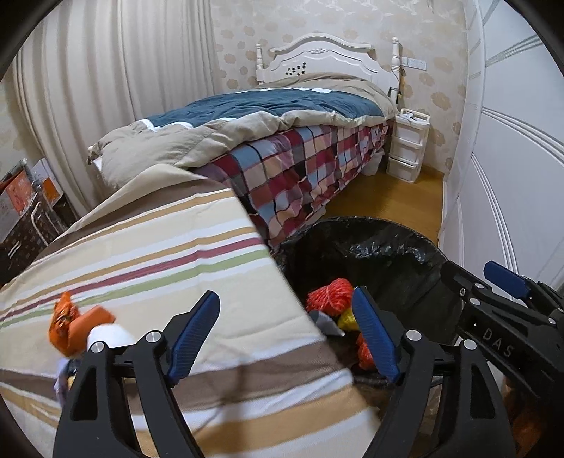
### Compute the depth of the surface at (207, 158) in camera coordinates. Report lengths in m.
0.423 m

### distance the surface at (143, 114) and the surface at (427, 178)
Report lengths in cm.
265.8 cm

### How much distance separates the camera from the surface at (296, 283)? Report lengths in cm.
33.6 cm

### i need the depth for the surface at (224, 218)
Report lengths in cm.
25.7 cm

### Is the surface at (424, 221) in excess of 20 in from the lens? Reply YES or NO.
YES

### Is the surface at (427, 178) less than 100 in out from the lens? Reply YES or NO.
YES

